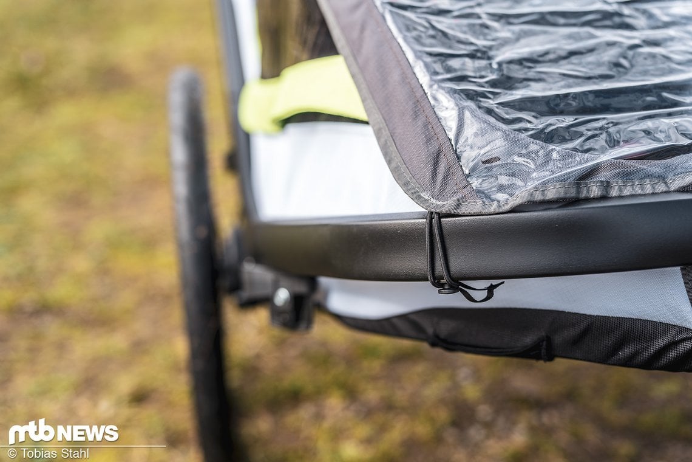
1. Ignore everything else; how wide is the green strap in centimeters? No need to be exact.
4 cm.
